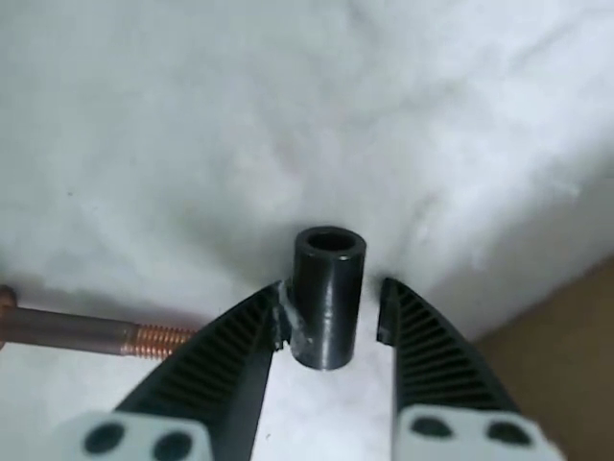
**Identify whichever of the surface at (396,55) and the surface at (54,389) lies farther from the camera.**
The farther one is the surface at (54,389).

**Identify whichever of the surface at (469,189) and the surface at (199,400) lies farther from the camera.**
The farther one is the surface at (469,189).

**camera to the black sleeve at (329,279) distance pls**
The black sleeve at (329,279) sits about 0.121 metres away.

